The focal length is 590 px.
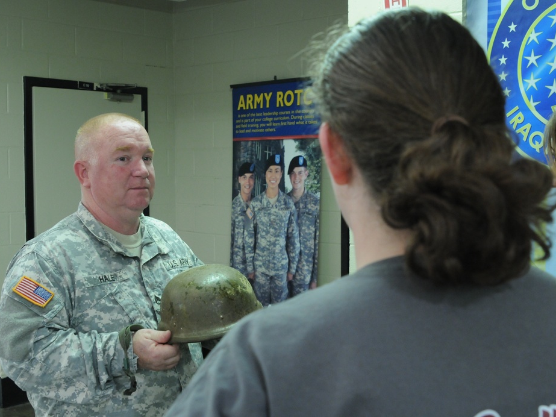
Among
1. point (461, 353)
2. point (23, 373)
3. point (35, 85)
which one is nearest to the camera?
point (461, 353)

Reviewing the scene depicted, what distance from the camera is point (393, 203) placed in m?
0.68

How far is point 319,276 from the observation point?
14.5 feet

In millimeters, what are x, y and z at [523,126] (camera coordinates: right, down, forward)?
(838, -278, 1989)

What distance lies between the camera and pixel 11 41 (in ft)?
13.8

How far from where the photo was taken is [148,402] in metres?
1.97

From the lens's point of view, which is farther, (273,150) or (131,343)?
(273,150)

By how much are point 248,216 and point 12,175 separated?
1.76 m

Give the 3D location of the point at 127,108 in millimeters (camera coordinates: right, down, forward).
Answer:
(-1276, -850, 4976)

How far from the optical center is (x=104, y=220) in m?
2.18

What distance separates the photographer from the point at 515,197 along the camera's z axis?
68 cm

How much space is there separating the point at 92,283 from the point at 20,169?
2.66 meters

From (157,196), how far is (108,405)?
11.3 ft

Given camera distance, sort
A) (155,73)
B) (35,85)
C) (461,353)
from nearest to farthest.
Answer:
(461,353) → (35,85) → (155,73)

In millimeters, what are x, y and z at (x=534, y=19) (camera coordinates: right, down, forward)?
(856, -630, 1948)

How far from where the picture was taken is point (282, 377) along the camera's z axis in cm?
66

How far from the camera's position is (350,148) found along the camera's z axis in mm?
741

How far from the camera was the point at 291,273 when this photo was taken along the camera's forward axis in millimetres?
4374

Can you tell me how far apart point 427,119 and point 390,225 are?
133mm

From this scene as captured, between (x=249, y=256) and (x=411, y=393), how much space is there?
4.00 meters

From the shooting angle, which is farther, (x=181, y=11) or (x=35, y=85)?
(x=181, y=11)

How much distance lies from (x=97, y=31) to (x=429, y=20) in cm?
451

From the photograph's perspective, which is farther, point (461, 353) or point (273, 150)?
point (273, 150)
